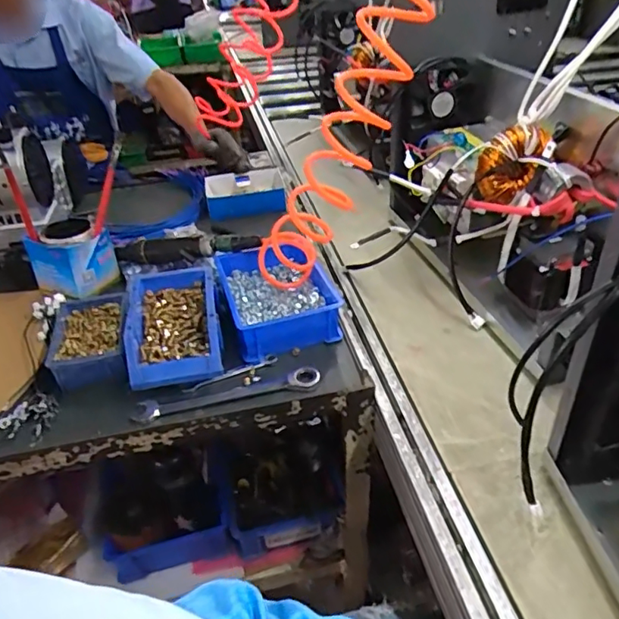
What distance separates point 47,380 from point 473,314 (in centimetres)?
58.6

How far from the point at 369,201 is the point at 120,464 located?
710 mm

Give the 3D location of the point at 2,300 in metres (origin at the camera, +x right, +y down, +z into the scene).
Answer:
(-0.498, -0.015, 0.888)

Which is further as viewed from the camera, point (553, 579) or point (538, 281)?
point (538, 281)

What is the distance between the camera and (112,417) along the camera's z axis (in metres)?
0.666

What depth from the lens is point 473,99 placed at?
910mm

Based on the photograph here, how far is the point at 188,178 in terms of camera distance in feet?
4.080

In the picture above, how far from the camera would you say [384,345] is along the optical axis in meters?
0.762

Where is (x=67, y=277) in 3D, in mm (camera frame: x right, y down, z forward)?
(-372, -49, 840)

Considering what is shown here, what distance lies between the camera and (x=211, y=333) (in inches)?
27.42

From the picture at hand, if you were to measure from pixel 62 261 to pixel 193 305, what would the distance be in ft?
0.726

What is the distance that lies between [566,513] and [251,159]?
1.071 metres

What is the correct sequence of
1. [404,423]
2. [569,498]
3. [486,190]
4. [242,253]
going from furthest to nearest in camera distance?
[242,253]
[486,190]
[404,423]
[569,498]

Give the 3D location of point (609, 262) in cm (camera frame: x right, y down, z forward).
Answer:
(23.7, -3.7, 42.1)

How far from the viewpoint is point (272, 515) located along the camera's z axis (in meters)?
0.931

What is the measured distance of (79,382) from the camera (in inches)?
27.50

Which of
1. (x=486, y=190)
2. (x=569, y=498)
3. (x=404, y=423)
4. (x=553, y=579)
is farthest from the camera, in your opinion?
(x=486, y=190)

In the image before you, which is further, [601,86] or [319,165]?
[319,165]

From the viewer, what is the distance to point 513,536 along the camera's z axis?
51.9 centimetres

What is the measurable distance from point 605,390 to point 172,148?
97.19 inches

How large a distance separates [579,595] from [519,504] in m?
0.093

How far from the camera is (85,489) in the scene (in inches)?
40.27
